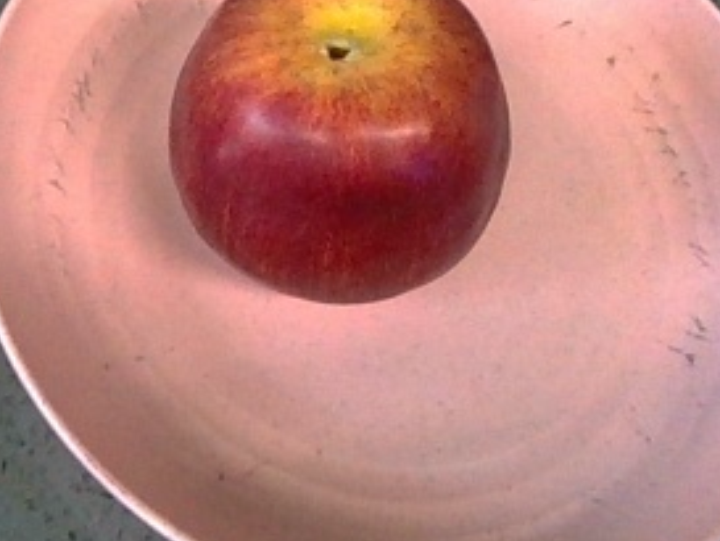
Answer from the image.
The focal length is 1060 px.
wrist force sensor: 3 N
Is the apple at [336, 164] nearer to the camera than the plate at [555, 407], or the other way round? Tell me briefly.
The apple sits closer.
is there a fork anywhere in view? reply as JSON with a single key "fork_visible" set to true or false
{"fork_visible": false}
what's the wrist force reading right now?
The wrist force sensor reads 3 N.
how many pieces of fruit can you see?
There is one piece of fruit in view.
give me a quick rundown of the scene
A red apple with a yellow patch at the top sits in a shallow pink dish with dark scuff marks on it. The dish rests on a grey speckled surface, and the top of the apple is cut off by the edge of the photo.
